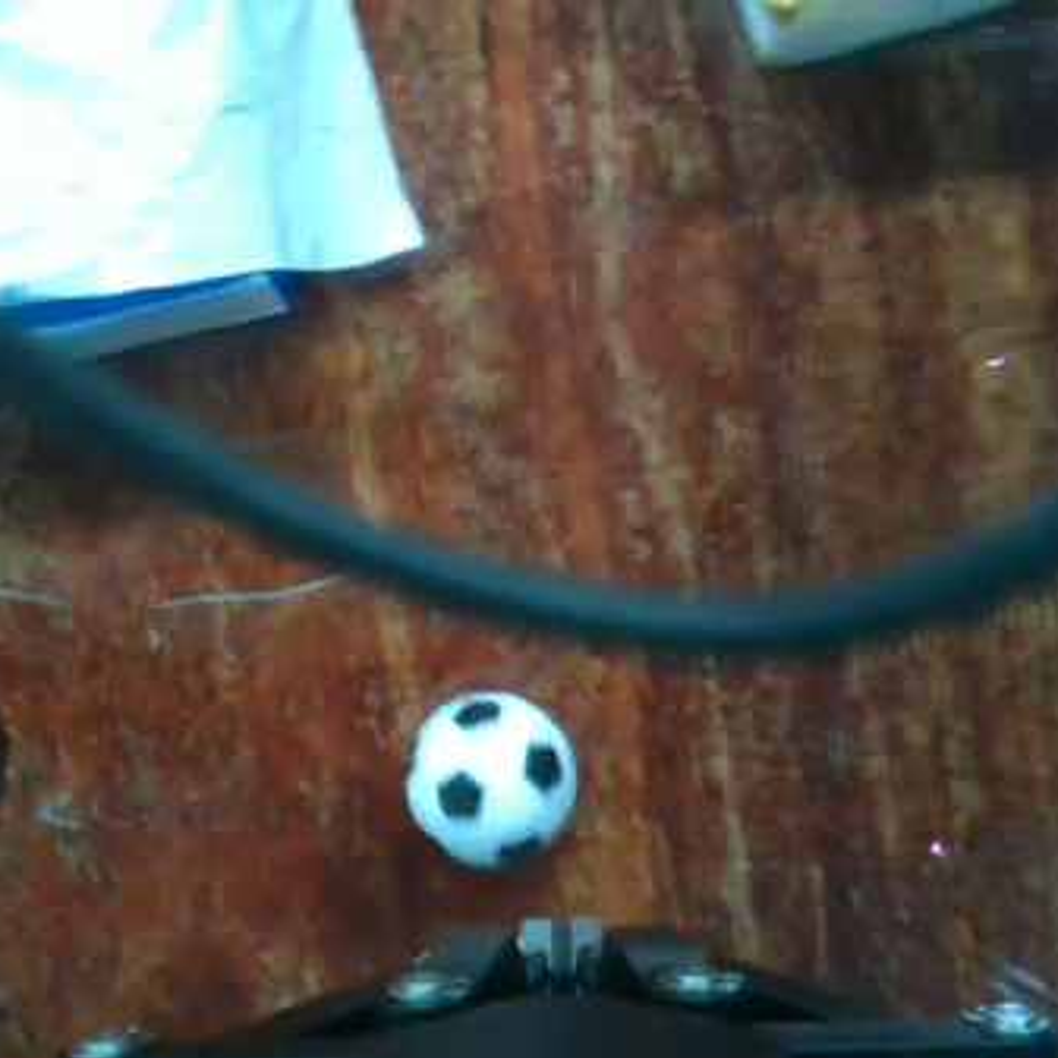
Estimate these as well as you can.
width across the soccer ball (centimetres)	3.6
camera range to the soccer ball (centimetres)	29.9
